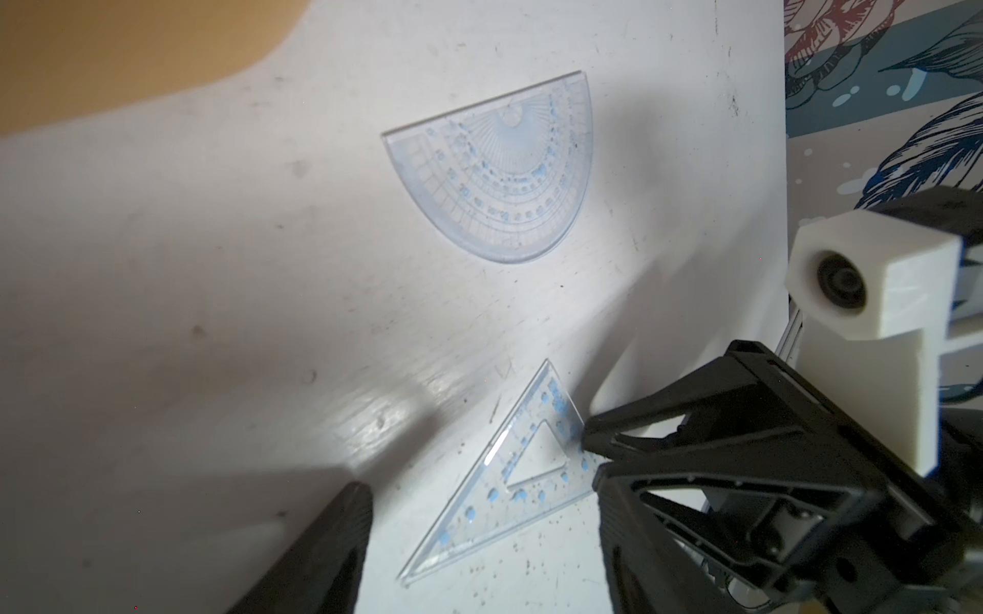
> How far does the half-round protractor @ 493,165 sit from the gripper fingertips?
About 0.100 m.
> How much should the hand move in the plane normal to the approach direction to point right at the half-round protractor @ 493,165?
Right 0.003 m, up 0.073 m.
